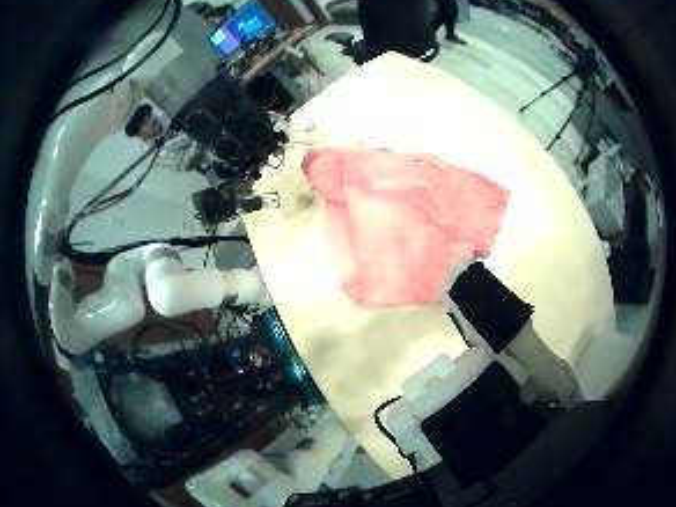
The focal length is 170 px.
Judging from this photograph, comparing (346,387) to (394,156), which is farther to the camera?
(346,387)

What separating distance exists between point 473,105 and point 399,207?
0.36 m

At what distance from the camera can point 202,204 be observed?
8.74 inches

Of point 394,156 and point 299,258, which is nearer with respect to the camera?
point 394,156

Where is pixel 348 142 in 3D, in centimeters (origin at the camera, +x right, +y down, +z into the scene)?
(2.5, -27.6, 38.3)

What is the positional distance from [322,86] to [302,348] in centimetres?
228.5

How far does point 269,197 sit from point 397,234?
0.769 ft

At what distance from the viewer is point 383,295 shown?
27.6 cm

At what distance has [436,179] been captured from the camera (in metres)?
0.23

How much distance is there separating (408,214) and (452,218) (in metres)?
0.07

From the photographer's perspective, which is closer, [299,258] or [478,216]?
[478,216]

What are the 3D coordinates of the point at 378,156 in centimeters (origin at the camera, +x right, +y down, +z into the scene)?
(6.6, -15.8, 25.4)

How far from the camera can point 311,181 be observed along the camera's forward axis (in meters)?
0.33

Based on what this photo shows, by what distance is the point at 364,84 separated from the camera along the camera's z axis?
1.248ft

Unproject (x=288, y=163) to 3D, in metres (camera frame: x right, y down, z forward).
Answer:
(-0.147, -0.261, 0.459)

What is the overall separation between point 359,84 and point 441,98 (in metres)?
0.25

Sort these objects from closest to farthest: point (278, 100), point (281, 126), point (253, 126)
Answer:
point (253, 126) → point (281, 126) → point (278, 100)

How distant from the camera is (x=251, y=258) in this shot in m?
0.74

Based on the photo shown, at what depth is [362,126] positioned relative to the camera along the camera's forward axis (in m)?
0.37

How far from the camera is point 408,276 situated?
0.26m

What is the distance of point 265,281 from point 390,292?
350 millimetres

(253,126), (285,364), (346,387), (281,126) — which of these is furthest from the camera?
(285,364)

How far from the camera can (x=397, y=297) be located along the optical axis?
26.7 cm
